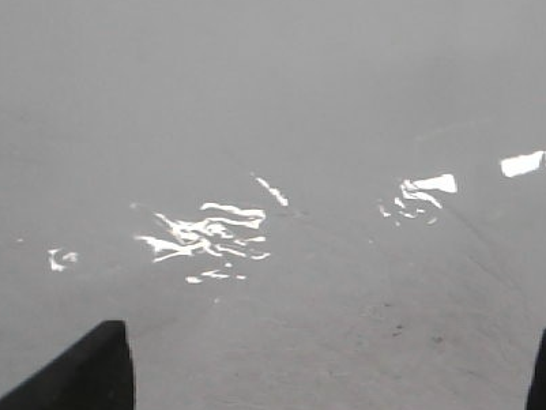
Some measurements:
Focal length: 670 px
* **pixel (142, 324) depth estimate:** 22cm
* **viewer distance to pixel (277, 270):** 24cm
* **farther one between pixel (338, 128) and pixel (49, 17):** Pixel (338, 128)
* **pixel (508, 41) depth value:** 27cm
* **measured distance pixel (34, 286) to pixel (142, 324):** 3cm
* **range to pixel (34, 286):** 21cm
